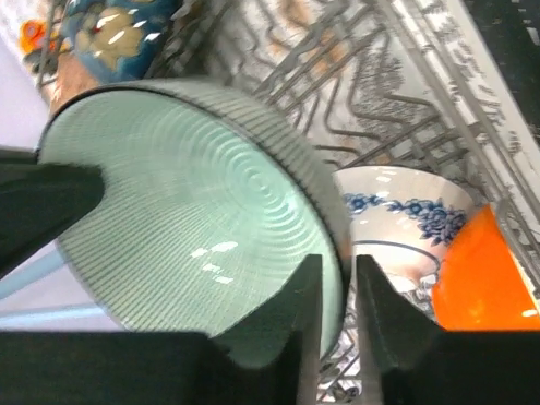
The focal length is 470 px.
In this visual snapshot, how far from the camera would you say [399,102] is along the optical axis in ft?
1.088

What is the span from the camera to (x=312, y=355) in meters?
0.098

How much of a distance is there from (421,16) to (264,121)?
21.2 cm

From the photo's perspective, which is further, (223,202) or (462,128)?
(462,128)

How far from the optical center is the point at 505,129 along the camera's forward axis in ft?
0.929

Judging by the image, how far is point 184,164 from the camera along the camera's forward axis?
0.592 ft

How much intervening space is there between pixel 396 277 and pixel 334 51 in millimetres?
176

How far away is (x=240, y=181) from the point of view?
0.179 meters

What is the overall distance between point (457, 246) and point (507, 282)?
0.165ft

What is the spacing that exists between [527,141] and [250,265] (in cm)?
20.2

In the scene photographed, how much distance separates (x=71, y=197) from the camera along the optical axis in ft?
0.560

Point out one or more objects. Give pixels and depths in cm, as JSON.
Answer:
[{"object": "bowl", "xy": [190, 228], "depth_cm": 19.7}]

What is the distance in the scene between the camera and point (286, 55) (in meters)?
0.390

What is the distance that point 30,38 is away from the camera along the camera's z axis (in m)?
0.666

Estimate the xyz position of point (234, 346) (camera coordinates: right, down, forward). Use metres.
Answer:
(-0.005, 0.023, 0.077)

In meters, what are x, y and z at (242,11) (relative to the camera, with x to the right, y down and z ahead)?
(-0.021, -0.161, 0.402)

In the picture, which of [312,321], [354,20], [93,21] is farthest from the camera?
[93,21]

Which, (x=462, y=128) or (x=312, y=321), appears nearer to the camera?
(x=312, y=321)
